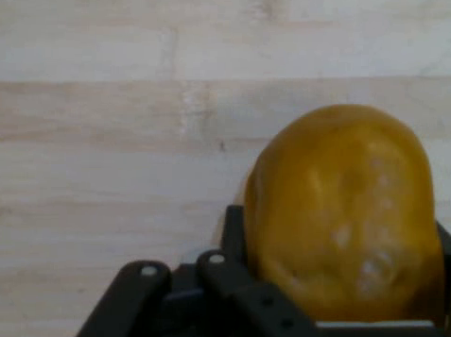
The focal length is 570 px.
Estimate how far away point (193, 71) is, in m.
0.23
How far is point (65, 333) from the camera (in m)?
0.20
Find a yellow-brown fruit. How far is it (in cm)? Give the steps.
Position in the image: (342, 228)
Opposite edges: (245, 215), (434, 215)
Span in the image = 434 − 245 = 189 px
True span ≈ 4.9 cm
Depth = focal length × true span ÷ span in the image = 570 × 4.9 ÷ 189 = 14.8 cm
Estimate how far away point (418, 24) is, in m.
0.23
